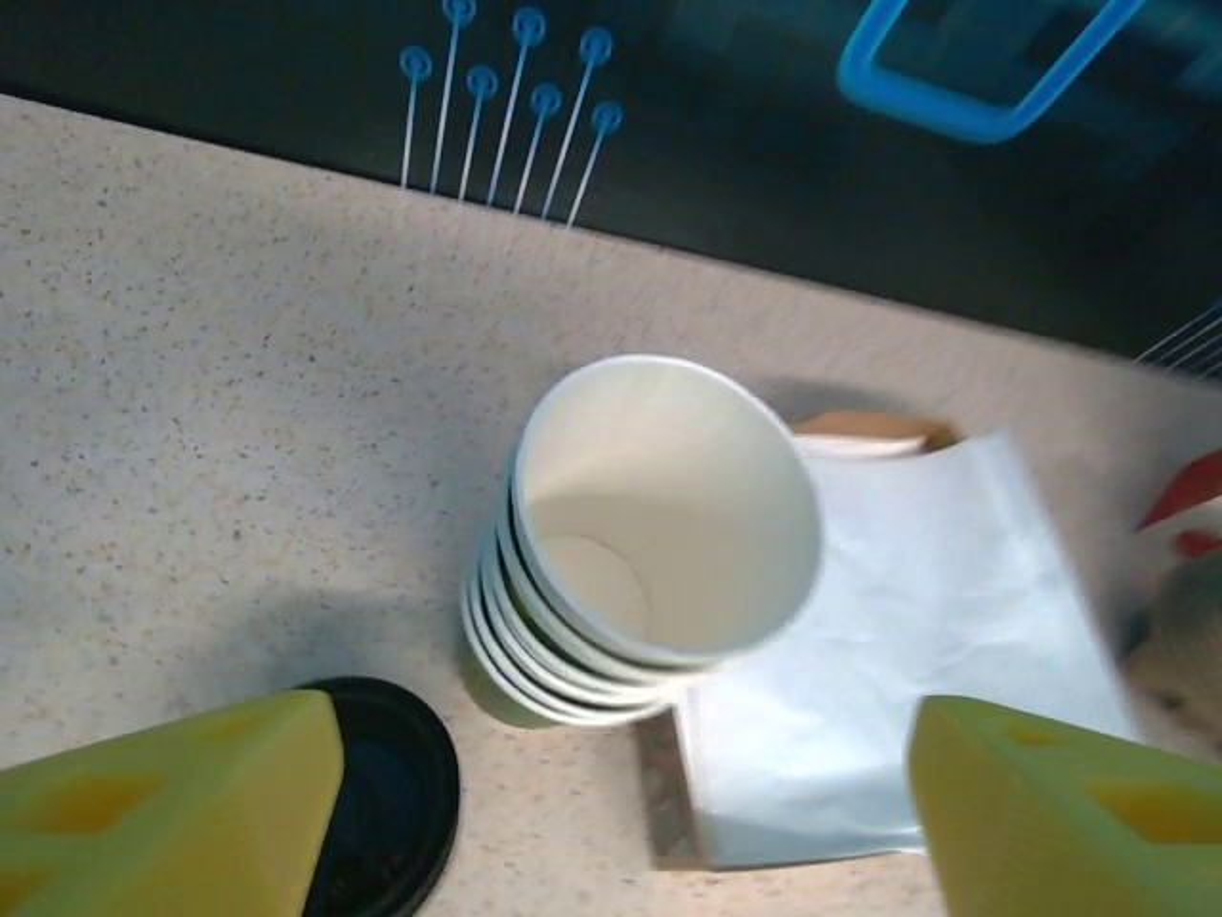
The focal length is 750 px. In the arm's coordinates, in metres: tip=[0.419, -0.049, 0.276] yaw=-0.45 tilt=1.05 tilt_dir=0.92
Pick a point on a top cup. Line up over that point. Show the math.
Top cup: at (680, 549)
Spot straight below the gripper: (426, 839)
Offset right in the picture ~ 0.067 m
Offset up in the picture ~ 0.089 m
Picture right, in the arm's axes = (cos(yaw), sin(yaw)) = (cos(-0.45), sin(-0.45)) = (0.900, -0.435)
Picture up, in the arm's axes = (-sin(yaw), cos(yaw)) = (0.435, 0.900)
Move = offset right * picture right + offset up * picture up = 0.067 * (0.900, -0.435) + 0.089 * (0.435, 0.900) = (0.099, 0.051) m
New position = tip + move = (0.419, -0.049) + (0.099, 0.051) = (0.518, 0.002) m
Length of the move = sqrt(0.099**2 + 0.051**2) = 0.111 m
Lined up before moving (within 0.02 m)? 0.111 >= 0.02, so no
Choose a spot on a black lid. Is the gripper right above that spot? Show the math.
Black lid: at (384, 854)
Spot straight below the gripper: (426, 839)
Offset right in the picture ~ -0.013 m
Offset up in the picture ~ -0.005 m
Picture right, in the arm's axes = (cos(yaw), sin(yaw)) = (cos(-0.45), sin(-0.45)) = (0.900, -0.435)
Picture up, in the arm's axes = (-sin(yaw), cos(yaw)) = (0.435, 0.900)
Move = offset right * picture right + offset up * picture up = -0.013 * (0.900, -0.435) + (-0.005) * (0.435, 0.900) = (-0.014, 0.001) m
New position = tip + move = (0.419, -0.049) + (-0.014, 0.001) = (0.405, -0.048) m
Length of the move = sqrt((-0.014)**2 + 0.001**2) = 0.014 m
Lined up (within 0.02 m)? 0.014 < 0.02, so yes
